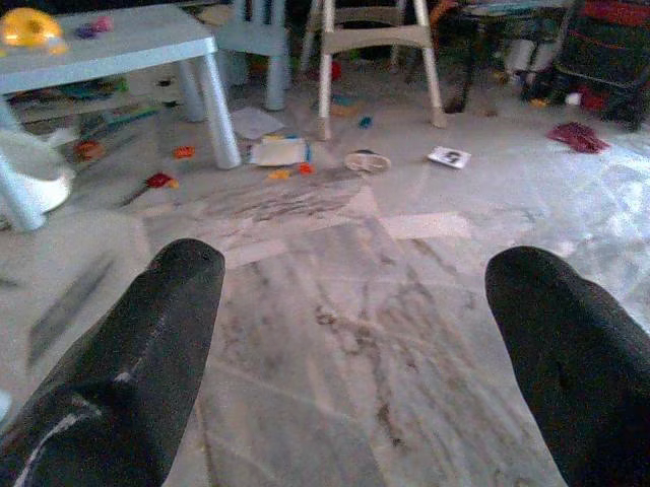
Compute the depth of pixel (435, 317) in camera coordinates. Give it in metres.
=> About 1.03 meters.
depth from camera for pixel (319, 318)
Give it in metres.
=> About 1.01 meters.
Identify whichever of pixel (632, 256) and pixel (493, 434) lies farther from the camera.
=> Pixel (632, 256).
From this vantage point, how far off is pixel (603, 211), in metres?
=> About 1.37 meters.
Kindly provide the distance between pixel (603, 211) and pixel (319, 318). Give it in metres.
=> About 1.03 meters.
